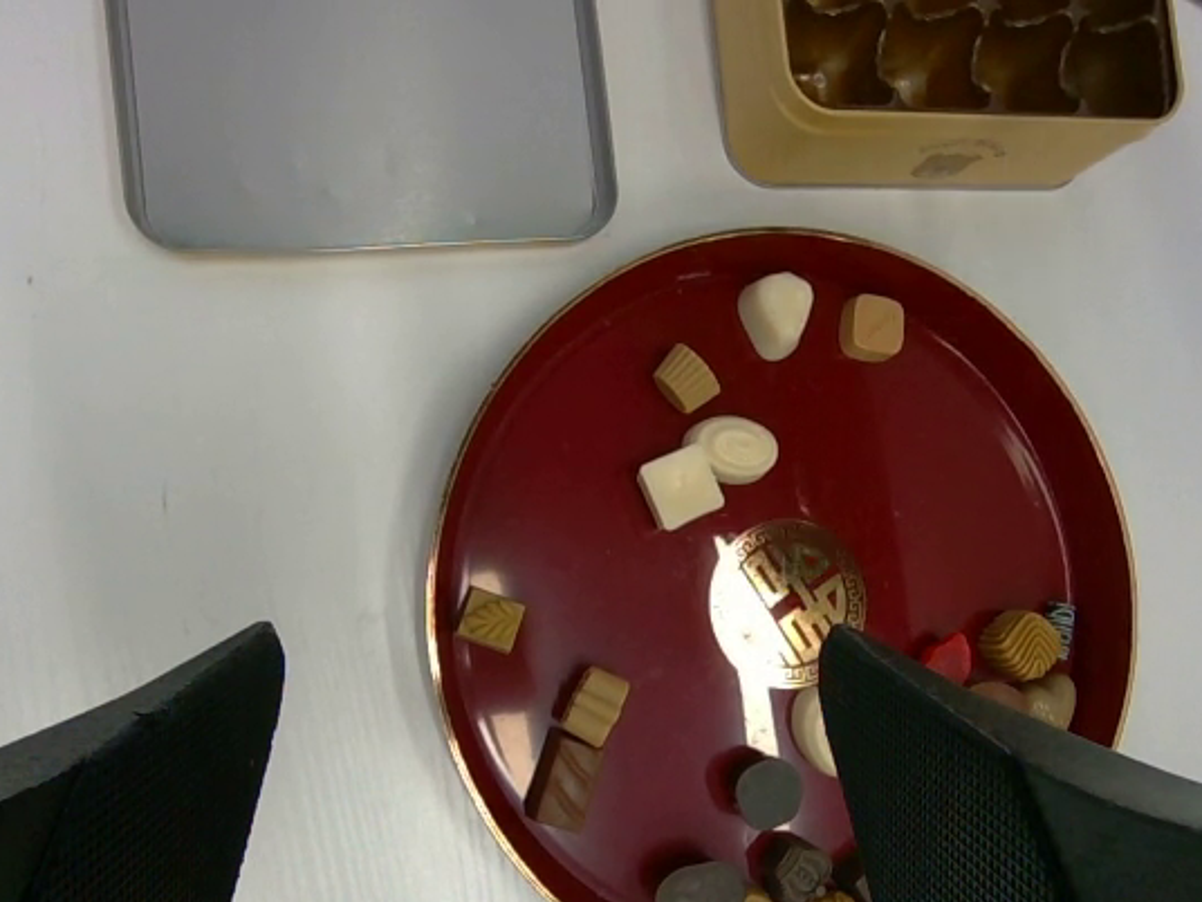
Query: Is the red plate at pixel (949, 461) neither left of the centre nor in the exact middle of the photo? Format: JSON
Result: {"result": "yes"}
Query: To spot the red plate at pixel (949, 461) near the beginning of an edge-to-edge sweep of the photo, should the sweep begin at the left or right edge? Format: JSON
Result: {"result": "right"}
